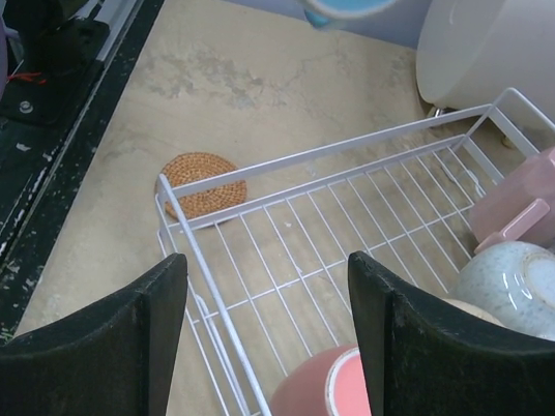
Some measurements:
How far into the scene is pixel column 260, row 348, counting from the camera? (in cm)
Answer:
37.0 centimetres
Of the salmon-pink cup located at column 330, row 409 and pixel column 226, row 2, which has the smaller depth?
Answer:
the salmon-pink cup located at column 330, row 409
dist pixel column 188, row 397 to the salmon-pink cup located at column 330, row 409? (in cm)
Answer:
16.7 centimetres
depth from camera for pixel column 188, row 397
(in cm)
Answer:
33.5 centimetres
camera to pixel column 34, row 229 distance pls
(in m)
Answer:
0.389 metres
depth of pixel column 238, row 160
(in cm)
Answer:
48.9 centimetres
